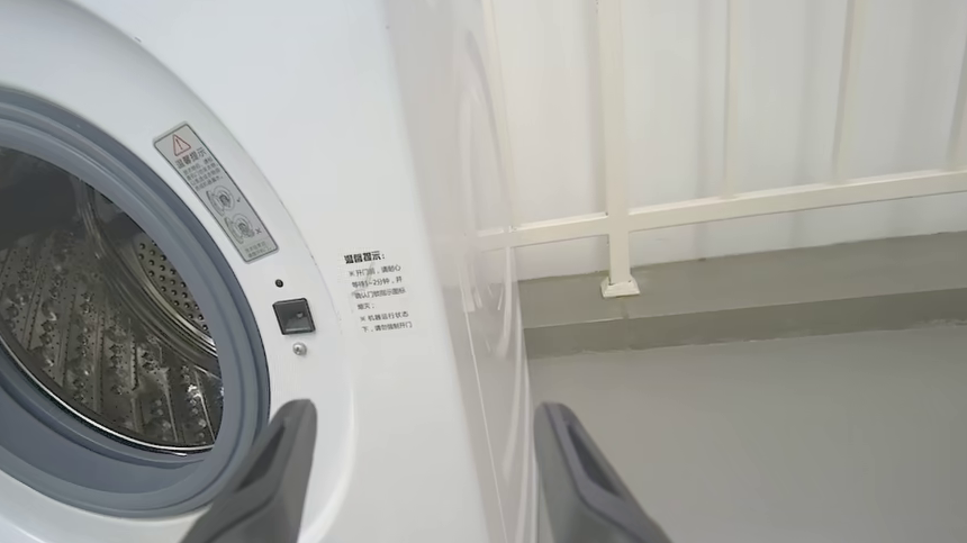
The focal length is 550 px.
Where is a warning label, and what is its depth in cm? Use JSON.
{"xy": [181, 146], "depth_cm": 28.7}
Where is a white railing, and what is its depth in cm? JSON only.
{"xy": [882, 186], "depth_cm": 90.9}
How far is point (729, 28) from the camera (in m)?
0.87
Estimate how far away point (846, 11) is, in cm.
83.3
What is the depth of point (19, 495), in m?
0.47
